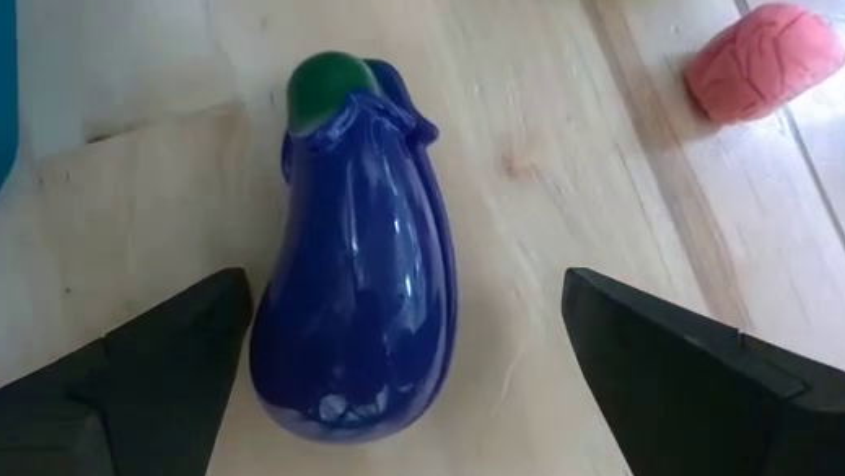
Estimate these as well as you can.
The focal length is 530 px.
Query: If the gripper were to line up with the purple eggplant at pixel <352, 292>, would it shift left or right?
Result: Left, I think.
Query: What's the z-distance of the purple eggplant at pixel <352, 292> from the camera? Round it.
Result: Depth: 9 cm.
